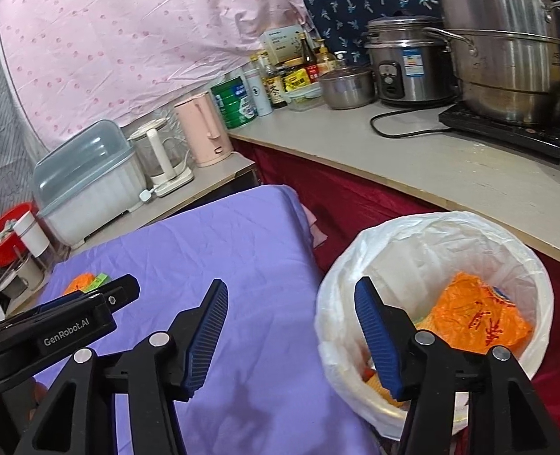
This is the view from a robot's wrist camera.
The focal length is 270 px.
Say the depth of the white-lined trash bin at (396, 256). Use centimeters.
33.2

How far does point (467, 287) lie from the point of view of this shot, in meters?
0.281

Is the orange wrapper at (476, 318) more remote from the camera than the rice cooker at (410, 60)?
no

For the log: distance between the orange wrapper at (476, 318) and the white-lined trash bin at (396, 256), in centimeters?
13.4

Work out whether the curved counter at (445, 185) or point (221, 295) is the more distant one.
curved counter at (445, 185)

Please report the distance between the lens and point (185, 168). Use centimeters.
88.6

